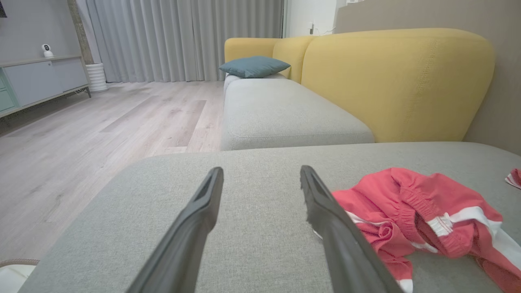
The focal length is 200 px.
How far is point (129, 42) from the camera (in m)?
3.136
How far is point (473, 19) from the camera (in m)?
0.667
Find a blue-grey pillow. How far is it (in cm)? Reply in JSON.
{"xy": [257, 66], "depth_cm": 165.7}
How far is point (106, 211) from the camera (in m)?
0.318
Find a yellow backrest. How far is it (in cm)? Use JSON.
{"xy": [406, 77], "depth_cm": 63.4}
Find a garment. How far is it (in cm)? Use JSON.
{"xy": [415, 212], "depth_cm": 22.7}
